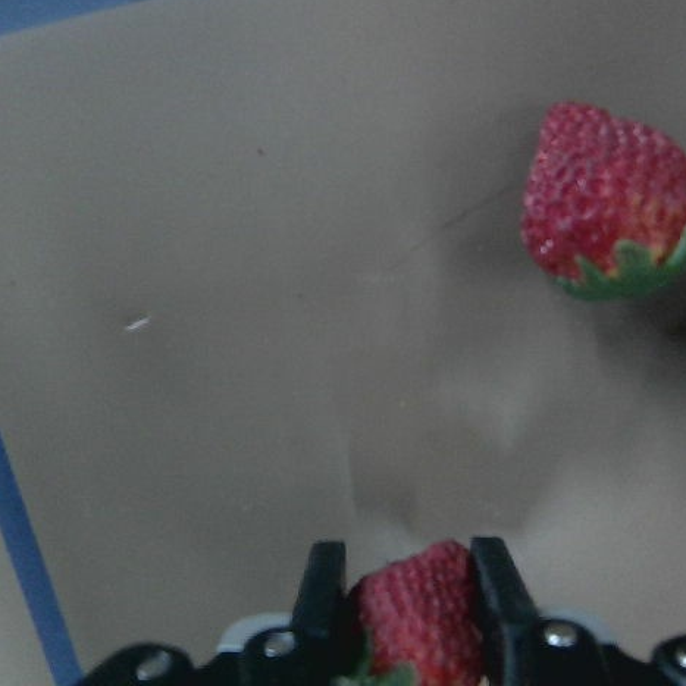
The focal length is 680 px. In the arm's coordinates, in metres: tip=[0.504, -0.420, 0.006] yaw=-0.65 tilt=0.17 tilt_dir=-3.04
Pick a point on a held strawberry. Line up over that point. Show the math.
Held strawberry: pixel (423, 639)
Spot straight below the gripper: (405, 581)
Offset right in the image ≈ 0.004 m
Offset up in the image ≈ 0.006 m, ignoring height (the point only appears below the landing spot because of the viewpoint)
Image right, in the arm's axes = (cos(yaw), sin(yaw)) = (cos(-0.65), sin(-0.65)) = (0.796, -0.605)
Image up, in the arm's axes = (-sin(yaw), cos(yaw)) = (0.605, 0.796)
Move = offset right × image right + offset up × image up = 0.004 × (0.796, -0.605) + 0.006 × (0.605, 0.796) = (0.007, 0.002) m
Target = tip + move = (0.504, -0.420) + (0.007, 0.002) = (0.511, -0.418) m
Distance to move = √(0.007² + 0.002²) = 0.007 m
Already lined up (within 0.02 m)? 0.007 < 0.02, so yes
